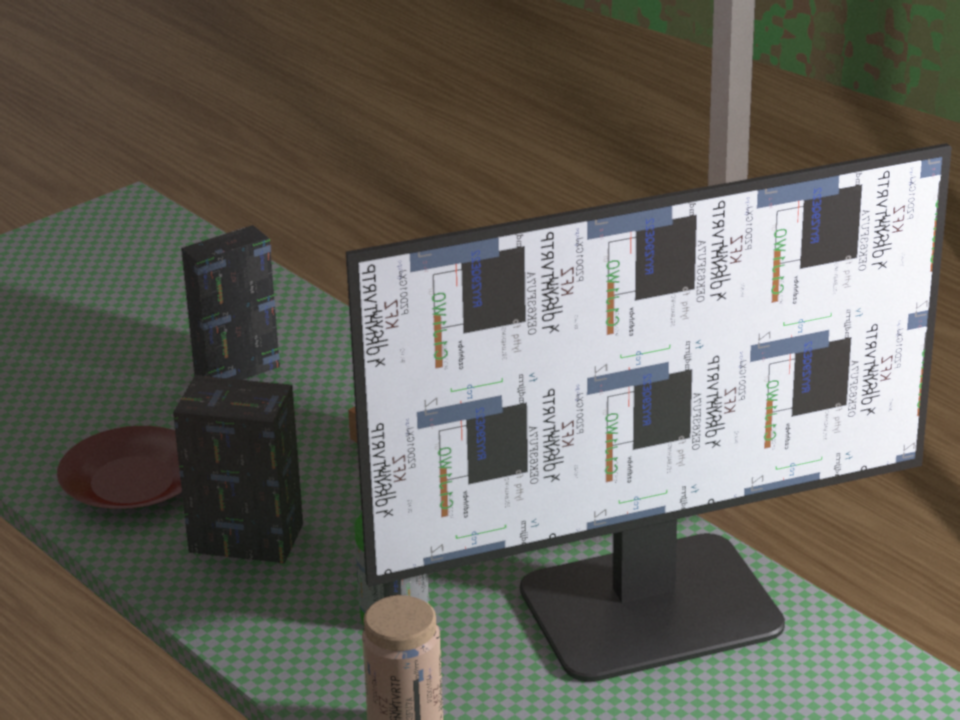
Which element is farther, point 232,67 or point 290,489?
point 232,67

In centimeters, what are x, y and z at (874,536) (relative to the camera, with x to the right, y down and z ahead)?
(63.8, 28.5, 377.3)

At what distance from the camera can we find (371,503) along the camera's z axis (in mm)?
2052

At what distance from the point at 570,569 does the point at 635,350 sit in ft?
0.980

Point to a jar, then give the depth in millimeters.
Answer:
(402, 660), 1987 millimeters

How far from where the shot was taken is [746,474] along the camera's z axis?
7.130 ft

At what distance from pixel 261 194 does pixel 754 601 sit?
276.7 centimetres

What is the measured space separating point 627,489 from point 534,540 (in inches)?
3.82

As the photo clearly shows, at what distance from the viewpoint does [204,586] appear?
2.271m

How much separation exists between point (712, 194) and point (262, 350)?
2.434 ft

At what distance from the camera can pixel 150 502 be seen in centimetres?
236.0

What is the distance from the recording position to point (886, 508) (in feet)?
12.592

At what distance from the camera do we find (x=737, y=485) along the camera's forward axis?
7.140 ft

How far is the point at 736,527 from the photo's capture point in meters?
3.803

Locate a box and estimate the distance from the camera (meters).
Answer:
[239,468], 2.248 meters

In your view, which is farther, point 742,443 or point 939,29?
point 939,29

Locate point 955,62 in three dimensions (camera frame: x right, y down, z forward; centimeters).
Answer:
(101.3, -63.4, 497.4)

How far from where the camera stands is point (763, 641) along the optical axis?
7.137 feet

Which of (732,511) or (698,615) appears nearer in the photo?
(698,615)
